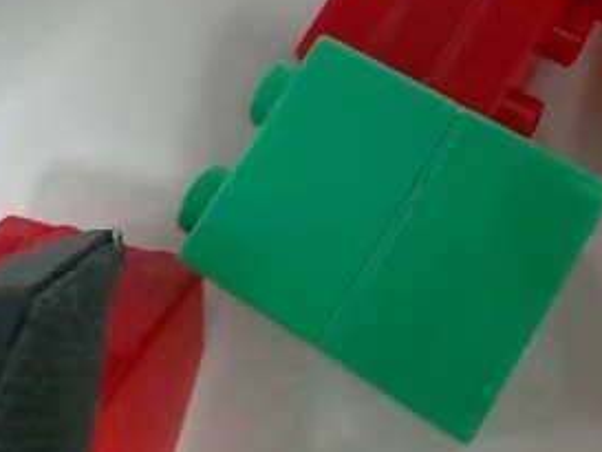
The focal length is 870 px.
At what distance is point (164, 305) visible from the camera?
0.105 meters

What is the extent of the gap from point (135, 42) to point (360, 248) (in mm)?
59

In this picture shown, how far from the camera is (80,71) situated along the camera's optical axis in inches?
5.34

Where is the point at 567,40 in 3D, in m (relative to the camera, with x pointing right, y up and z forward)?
(0.036, 0.025, 0.116)

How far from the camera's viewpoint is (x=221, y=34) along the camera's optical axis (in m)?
0.133

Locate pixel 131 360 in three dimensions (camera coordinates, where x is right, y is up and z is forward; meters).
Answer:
(-0.019, -0.015, 0.098)

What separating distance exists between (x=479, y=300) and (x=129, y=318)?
4.0 cm

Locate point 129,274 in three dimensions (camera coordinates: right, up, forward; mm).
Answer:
(-21, -6, 109)

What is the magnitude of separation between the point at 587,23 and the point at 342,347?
0.058 metres

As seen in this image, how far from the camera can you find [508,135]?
0.096 m

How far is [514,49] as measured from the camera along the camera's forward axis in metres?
0.110

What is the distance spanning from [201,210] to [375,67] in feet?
0.094

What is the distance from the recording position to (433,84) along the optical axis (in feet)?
0.362

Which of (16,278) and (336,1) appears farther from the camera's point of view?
(336,1)

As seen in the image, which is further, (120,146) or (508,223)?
(120,146)

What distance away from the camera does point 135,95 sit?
13.3cm

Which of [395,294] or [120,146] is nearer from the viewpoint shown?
[395,294]

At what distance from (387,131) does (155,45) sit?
0.167 feet

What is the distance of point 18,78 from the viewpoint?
137mm

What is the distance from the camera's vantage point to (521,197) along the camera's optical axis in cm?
9.5
